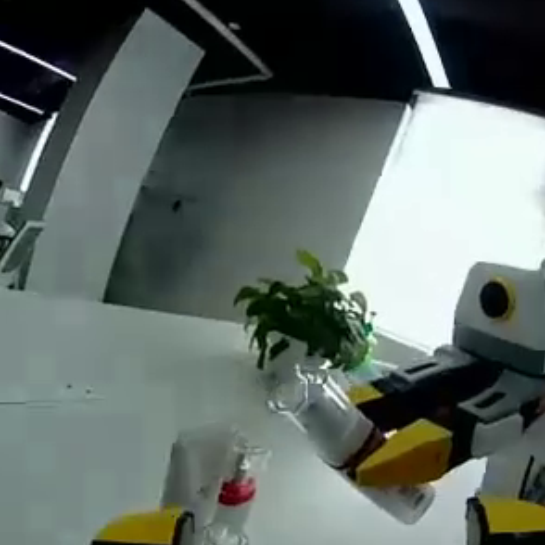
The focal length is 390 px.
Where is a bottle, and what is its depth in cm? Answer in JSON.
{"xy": [308, 397], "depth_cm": 15.8}
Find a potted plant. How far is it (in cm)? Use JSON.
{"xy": [312, 314], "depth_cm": 102.6}
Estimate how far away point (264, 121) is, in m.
3.165
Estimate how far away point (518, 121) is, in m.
2.321
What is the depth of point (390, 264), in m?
2.643
